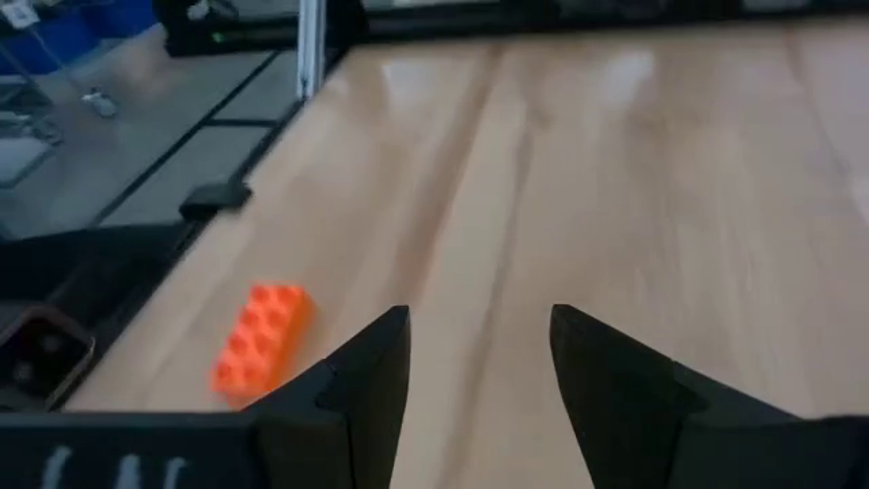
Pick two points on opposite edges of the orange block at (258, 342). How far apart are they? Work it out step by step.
Real span ≈ 3.6 cm
Endpoints: (231, 330), (294, 359)
Span in the image = sqrt((294 - 231)^2 + (359 - 330)^2) = 69 px
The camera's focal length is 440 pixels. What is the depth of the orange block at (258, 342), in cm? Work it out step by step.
Distance = focal length * real span / span in the image = 440 * 3.6 / 69 = 23.0 cm
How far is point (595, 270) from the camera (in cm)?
24.0
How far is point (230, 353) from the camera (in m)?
0.225
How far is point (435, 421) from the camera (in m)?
0.203
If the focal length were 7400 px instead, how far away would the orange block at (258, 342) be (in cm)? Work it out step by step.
Distance = focal length * real span / span in the image = 7400 * 3.6 / 69 = 386.1 cm
